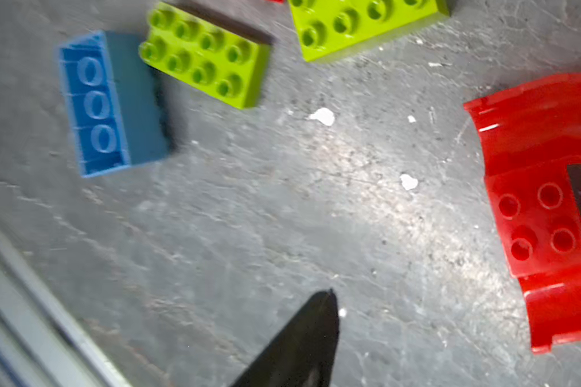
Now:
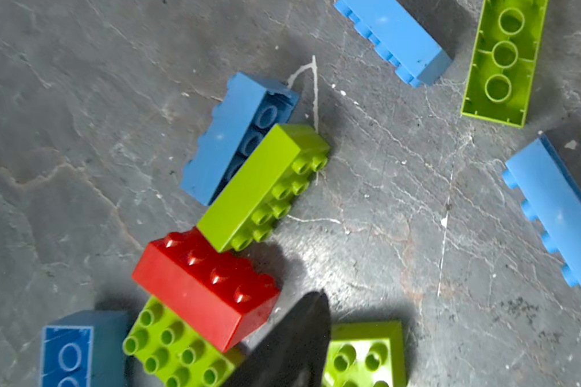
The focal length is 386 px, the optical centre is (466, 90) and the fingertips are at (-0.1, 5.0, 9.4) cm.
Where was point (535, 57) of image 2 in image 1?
out of view
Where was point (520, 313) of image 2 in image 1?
out of view
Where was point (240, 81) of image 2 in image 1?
out of view
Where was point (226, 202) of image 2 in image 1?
out of view
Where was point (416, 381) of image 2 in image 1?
[459, 9]
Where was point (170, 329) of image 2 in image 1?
[183, 24]
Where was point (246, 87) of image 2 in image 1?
out of view
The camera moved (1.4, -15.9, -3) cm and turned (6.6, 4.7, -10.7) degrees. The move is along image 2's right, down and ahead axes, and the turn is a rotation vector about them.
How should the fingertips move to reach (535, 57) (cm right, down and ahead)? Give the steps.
Match in image 1: out of view, so can't triangulate
Depth ≈ 18.8 cm
Right of the camera = (x − centre x) × depth / focal length = (535 − 466) × 18.8 / 386 = 3.4 cm
Down from the camera = (y − centre y) × depth / focal length = (57 − 90) × 18.8 / 386 = -1.6 cm
Offset = (right, down, depth) − fingertips = (3.4, -1.6, 18.8) − (-0.1, 5.0, 9.4) = (3.5, -6.6, 9.4) cm
Between the fingers? no
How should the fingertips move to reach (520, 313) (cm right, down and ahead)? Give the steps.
Match in image 1: out of view, so can't triangulate
Depth ≈ 19.9 cm
Right of the camera ≈ 2.8 cm
Down from the camera ≈ 10.8 cm
Offset = (right, down, depth) − fingertips = (2.8, 10.8, 19.9) − (-0.1, 5.0, 9.4) = (2.9, 5.8, 10.5) cm
Between the fingers? no
